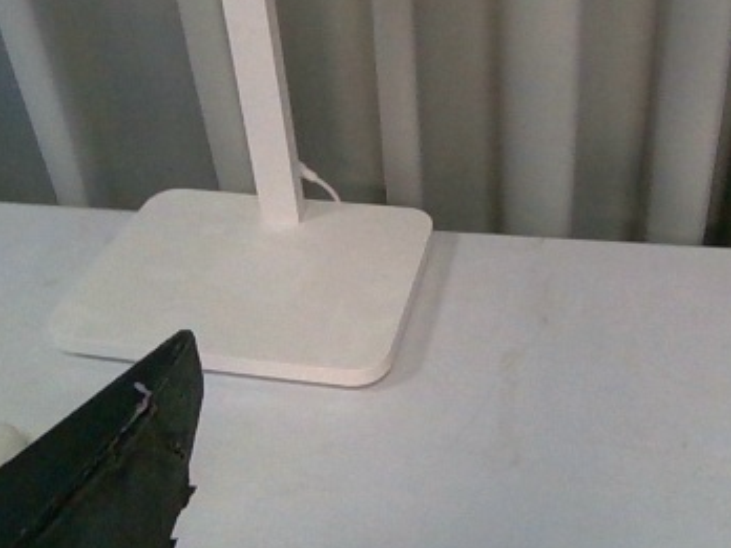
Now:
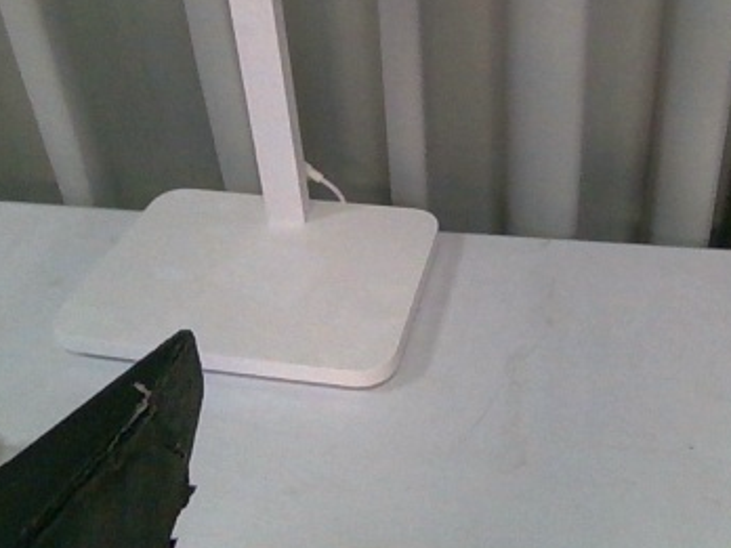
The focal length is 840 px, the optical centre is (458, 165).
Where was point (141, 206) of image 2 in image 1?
[136, 207]
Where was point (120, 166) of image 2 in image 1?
[115, 167]
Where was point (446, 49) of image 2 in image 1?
[440, 48]
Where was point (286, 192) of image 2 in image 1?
[280, 192]
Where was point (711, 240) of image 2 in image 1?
[705, 238]
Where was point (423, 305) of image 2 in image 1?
[418, 304]
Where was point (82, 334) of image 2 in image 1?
[77, 335]
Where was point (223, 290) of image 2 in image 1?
[218, 290]
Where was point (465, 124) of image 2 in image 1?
[459, 123]
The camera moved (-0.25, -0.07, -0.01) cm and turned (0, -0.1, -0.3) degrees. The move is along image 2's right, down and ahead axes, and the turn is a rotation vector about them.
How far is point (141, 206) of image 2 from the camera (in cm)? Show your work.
Same point in image 1: (136, 207)
Lens distortion: small
Corrected for the turn = (136, 207) rotated by (0, 0.1, 0.3) degrees = (137, 205)
Parallax in x = 137 - 141 = -4 px, too small to triangulate
Estimated depth ≈ 68.9 cm
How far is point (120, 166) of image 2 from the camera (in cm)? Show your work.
Same point in image 1: (115, 167)
Lens distortion: small
Corrected for the turn = (115, 167) rotated by (0, 0.1, 0.3) degrees = (117, 165)
Parallax in x = 117 - 120 = -3 px, too small to triangulate
Estimated depth ≈ 67.3 cm
